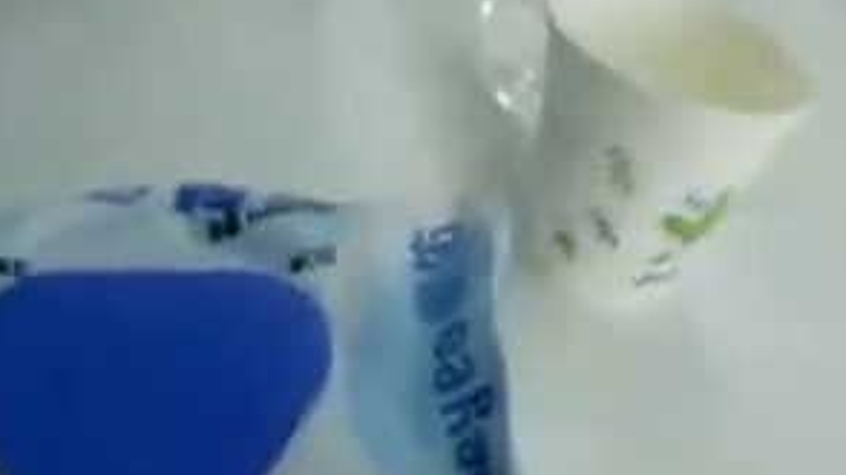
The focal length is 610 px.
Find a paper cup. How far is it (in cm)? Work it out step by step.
Pixel: (608, 159)
Endpoints: (538, 125), (766, 158)
Size in pixels = sqrt((766 - 538)^2 + (158 - 125)^2) = 230 px
Actual size ≈ 5.9 cm
Depth = focal length * actual size / size in pixels = 610 * 5.9 / 230 = 15.6 cm
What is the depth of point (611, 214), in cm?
15.5
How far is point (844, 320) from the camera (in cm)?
19.5
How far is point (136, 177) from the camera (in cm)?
18.7
